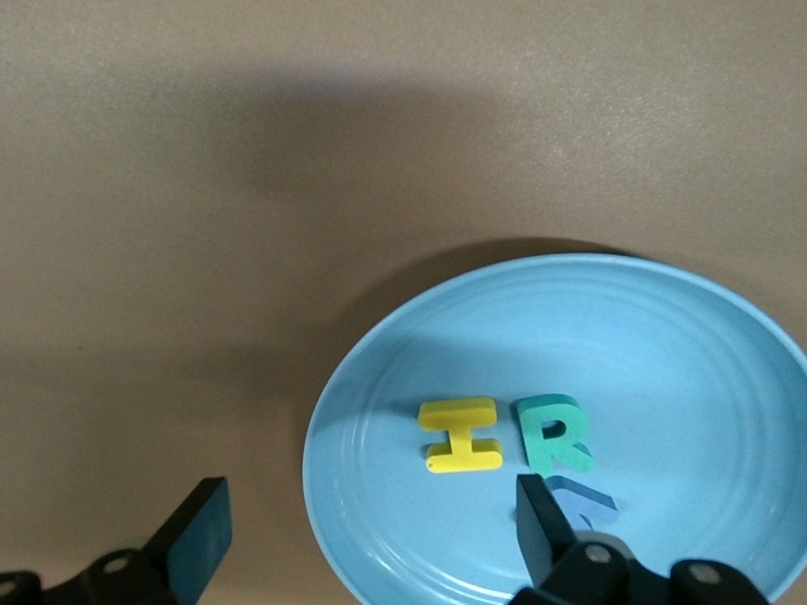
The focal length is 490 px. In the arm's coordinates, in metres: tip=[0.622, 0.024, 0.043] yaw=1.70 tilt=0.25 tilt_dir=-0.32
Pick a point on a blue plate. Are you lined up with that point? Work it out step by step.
Blue plate: at (687, 381)
Where the gripper would land: (389, 418)
Offset right in the image: about 0.116 m
Offset up in the image: about 0.019 m
Image right, in the arm's axes = (cos(yaw), sin(yaw)) = (cos(1.70), sin(1.70)) = (-0.129, 0.992)
Image up, in the arm's axes = (-sin(yaw), cos(yaw)) = (-0.992, -0.129)
Move = offset right * image right + offset up * image up = 0.116 * (-0.129, 0.992) + 0.019 * (-0.992, -0.129) = (-0.034, 0.113) m
Target = tip + move = (0.622, 0.024) + (-0.034, 0.113) = (0.588, 0.137) m
Length of the move = sqrt((-0.034)^2 + 0.113^2) = 0.118 m
Lined up (within 0.02 m)? 0.118 >= 0.02, so no
